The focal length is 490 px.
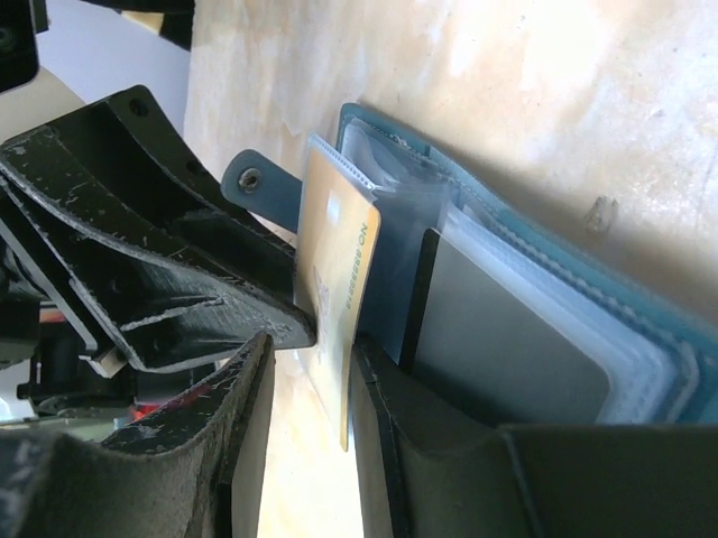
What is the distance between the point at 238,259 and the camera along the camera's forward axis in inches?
7.45

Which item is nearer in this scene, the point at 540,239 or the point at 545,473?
the point at 545,473

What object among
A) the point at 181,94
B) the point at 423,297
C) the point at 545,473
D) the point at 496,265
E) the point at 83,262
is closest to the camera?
the point at 545,473

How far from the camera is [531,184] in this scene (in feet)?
0.363

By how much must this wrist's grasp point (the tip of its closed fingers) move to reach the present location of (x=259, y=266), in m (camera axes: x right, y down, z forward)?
(-0.025, -0.023, 0.040)

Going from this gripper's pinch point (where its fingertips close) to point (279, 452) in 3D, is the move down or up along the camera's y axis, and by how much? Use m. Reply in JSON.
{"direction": "down", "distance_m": 0.086}

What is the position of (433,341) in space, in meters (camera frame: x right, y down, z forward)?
(0.018, 0.018, 0.123)

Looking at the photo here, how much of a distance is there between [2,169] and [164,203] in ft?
0.186

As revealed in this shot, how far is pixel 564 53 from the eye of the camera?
10.2cm

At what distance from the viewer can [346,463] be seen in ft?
0.667

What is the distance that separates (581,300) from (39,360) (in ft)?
1.383

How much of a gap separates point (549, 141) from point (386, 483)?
77 mm

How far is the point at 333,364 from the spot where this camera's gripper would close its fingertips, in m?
0.011

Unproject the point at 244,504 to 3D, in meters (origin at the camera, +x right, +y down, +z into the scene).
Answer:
(-0.022, 0.045, 0.090)

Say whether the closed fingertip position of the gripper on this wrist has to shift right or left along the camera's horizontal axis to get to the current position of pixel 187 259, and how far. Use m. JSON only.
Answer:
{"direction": "left", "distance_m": 0.045}

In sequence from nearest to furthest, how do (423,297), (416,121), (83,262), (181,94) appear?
(423,297) < (416,121) < (83,262) < (181,94)

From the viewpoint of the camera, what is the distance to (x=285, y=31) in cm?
24.6

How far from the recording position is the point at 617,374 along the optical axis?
0.078 metres

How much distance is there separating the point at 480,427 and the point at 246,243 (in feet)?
0.428

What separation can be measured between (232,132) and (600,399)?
32.7 cm

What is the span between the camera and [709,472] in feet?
0.110

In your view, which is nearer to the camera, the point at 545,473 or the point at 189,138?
the point at 545,473

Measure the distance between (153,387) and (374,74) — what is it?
367mm

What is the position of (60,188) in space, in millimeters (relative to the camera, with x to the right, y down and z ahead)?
(-102, -28, 158)

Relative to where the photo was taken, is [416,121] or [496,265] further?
[416,121]

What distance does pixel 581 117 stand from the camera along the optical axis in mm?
99

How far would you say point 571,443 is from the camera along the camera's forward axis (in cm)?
3.4
